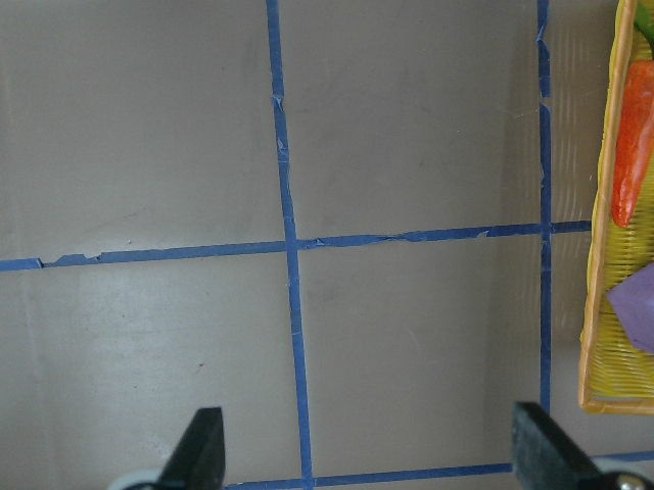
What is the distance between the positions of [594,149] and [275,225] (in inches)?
11.78

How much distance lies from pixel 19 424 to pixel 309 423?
11.05 inches

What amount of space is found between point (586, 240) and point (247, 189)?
1.041ft

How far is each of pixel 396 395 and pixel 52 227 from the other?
35.8 centimetres

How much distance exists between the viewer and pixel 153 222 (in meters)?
0.431

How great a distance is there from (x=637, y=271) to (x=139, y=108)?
1.542 ft

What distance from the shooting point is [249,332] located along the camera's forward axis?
0.447m

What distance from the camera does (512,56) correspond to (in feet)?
1.368

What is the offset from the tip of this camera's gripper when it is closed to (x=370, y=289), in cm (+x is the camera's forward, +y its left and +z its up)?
(28.4, -2.4, 1.5)

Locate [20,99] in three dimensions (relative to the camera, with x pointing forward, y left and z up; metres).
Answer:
(0.413, 0.275, 0.125)

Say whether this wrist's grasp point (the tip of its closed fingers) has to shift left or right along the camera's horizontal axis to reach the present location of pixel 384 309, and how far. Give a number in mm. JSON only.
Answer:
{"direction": "right", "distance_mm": 38}

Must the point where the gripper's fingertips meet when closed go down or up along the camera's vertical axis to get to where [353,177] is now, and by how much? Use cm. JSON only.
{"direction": "up", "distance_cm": 11.9}

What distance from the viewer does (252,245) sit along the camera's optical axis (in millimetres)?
436

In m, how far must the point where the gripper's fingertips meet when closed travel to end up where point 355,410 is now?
0.318

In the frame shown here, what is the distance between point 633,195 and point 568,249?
0.071 metres

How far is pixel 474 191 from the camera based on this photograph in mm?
433

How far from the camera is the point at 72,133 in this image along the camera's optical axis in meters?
0.418

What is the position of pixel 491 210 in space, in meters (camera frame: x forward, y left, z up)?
(0.436, -0.146, 0.029)

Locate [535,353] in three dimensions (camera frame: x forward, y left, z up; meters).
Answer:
(0.455, -0.196, -0.108)

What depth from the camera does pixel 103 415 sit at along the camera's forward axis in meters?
0.455

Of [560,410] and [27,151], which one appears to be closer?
[27,151]

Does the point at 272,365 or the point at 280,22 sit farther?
the point at 272,365

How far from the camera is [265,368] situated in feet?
1.482

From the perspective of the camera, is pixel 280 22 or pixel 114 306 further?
pixel 114 306

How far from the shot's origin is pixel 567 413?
46.5 centimetres
